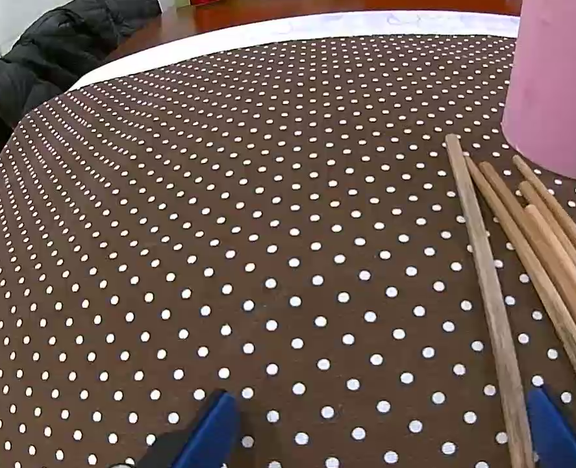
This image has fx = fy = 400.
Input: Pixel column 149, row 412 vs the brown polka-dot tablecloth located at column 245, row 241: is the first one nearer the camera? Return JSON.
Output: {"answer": true}
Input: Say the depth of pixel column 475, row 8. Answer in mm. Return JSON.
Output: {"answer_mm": 407}
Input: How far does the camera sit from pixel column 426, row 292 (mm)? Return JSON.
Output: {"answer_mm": 135}
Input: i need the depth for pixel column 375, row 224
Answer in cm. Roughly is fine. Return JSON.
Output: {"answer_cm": 16}
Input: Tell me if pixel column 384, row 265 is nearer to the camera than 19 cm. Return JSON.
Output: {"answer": true}
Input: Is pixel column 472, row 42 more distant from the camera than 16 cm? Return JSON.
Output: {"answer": true}
